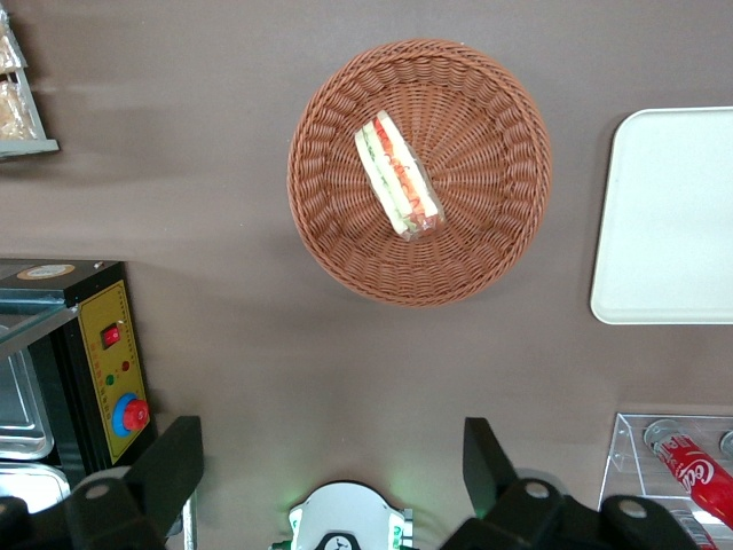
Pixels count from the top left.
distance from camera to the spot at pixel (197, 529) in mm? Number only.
764

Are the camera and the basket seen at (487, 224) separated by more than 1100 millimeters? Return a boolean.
False

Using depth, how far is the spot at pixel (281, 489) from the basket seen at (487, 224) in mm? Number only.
533

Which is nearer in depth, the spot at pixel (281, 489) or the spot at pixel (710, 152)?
spot at pixel (710, 152)

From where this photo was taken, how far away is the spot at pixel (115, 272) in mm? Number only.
586

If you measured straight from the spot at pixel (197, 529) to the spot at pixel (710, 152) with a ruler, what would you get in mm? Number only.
939

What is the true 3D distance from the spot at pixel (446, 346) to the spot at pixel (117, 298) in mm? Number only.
449

